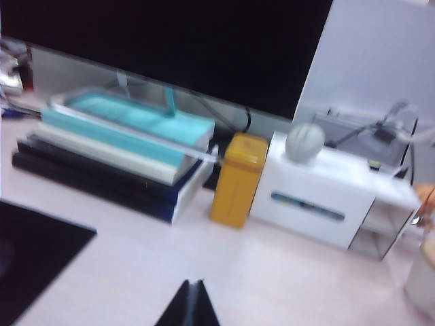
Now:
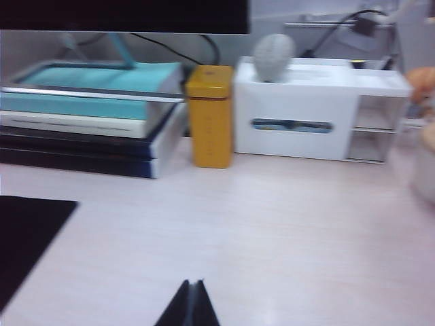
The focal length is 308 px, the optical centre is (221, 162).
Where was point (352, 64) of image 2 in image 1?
[369, 167]
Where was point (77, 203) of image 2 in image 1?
[94, 231]
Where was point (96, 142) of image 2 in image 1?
[126, 178]
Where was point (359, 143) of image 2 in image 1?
[361, 237]
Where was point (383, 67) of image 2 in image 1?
[394, 175]
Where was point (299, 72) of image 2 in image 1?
[324, 162]
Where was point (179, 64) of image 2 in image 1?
[213, 123]
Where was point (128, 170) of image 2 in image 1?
[148, 211]
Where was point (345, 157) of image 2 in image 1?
[348, 248]
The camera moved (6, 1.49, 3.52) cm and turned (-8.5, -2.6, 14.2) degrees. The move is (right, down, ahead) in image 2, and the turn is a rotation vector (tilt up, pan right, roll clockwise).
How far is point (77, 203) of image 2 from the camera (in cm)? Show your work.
In image 1: (94, 231)
Lens distortion: small
Corrected for the turn = (94, 231) rotated by (8.5, 2.6, -14.2) degrees = (128, 210)
Shift in x = 128 - 77 = 51 px
Pixels from centre = 128 - 221 = -93 px
Depth = (focal length * move right - pixels from centre * move ahead) / shift = (308 * 6 - (-93) * 3.52) / 51 = (1848 - (-327.36)) / 51 = 2175.36 / 51 = 42.7 cm
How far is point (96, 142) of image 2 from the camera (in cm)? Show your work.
In image 1: (126, 178)
Lens distortion: small
Corrected for the turn = (126, 178) rotated by (8.5, 2.6, -14.2) degrees = (142, 154)
Shift in x = 142 - 96 = 46 px
Pixels from centre = 142 - 221 = -79 px
Depth = (focal length * move right - pixels from centre * move ahead) / shift = (308 * 6 - (-79) * 3.52) / 46 = (1848 - (-278.08)) / 46 = 2126.08 / 46 = 46.2 cm
